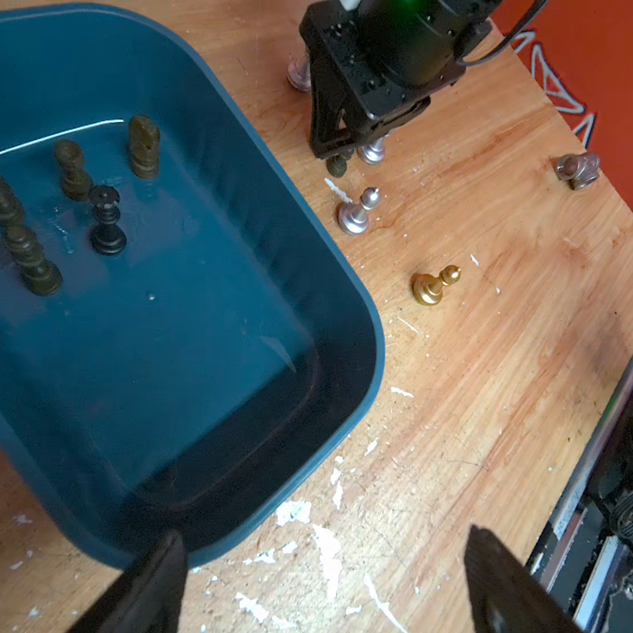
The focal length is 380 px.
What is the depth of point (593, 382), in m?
0.36
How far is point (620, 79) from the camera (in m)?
0.48
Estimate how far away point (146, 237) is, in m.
0.23
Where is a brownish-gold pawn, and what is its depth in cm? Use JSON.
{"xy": [430, 286], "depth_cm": 29.6}
